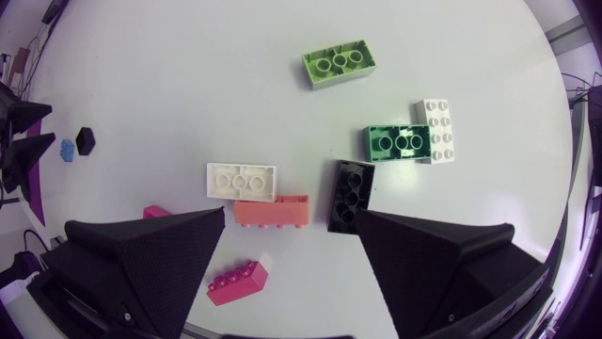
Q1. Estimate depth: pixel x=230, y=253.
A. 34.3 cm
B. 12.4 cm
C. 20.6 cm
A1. C

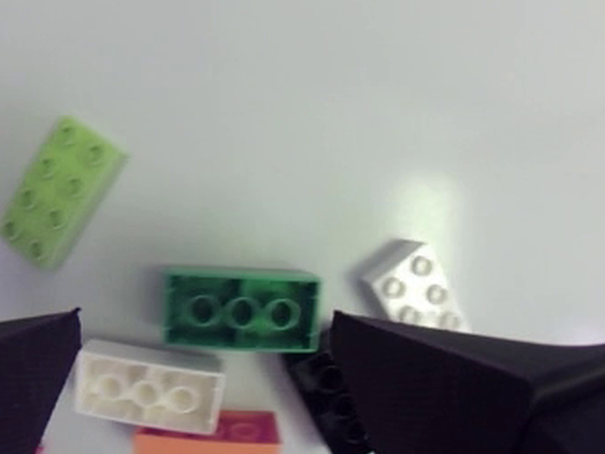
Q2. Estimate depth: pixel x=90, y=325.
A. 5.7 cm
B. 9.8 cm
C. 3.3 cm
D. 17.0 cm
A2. D

